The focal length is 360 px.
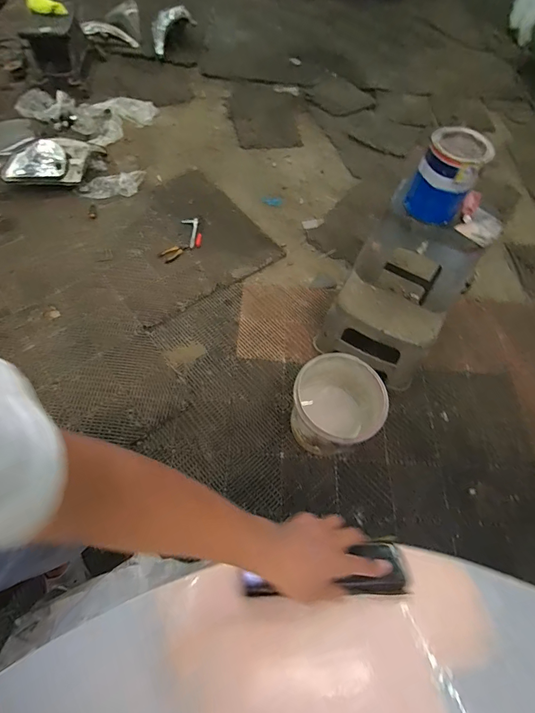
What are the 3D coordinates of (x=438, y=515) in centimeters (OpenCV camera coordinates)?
(59.2, 55.2, 124.9)

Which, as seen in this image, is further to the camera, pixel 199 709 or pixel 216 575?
pixel 216 575

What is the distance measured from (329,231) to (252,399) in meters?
1.021

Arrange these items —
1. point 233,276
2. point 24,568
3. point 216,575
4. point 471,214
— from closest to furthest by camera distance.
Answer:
point 216,575
point 24,568
point 471,214
point 233,276

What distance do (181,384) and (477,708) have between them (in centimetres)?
119.2

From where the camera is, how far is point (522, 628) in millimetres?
499

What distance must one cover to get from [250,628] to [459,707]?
0.252 metres

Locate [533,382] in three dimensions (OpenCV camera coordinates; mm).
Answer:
(1184, 114, 1600)

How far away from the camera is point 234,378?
148.2 centimetres

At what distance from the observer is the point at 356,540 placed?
491 mm

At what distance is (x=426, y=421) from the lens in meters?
1.384

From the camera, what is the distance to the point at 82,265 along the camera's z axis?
167.4 centimetres

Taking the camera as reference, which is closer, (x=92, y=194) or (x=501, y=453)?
(x=501, y=453)

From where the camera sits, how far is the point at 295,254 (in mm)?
1841

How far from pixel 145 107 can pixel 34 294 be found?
4.839 feet

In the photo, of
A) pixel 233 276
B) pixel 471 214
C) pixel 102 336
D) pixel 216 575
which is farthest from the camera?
pixel 233 276

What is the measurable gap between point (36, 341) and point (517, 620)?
168.7 cm

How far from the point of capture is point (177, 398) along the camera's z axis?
54.86 inches

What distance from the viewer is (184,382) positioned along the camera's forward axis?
142.8 centimetres

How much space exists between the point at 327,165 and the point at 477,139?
4.498 ft

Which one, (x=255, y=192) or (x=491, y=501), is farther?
(x=255, y=192)

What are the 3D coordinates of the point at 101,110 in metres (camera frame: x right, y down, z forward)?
(-1.019, -1.515, 2.211)

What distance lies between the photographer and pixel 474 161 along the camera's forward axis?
94.8cm
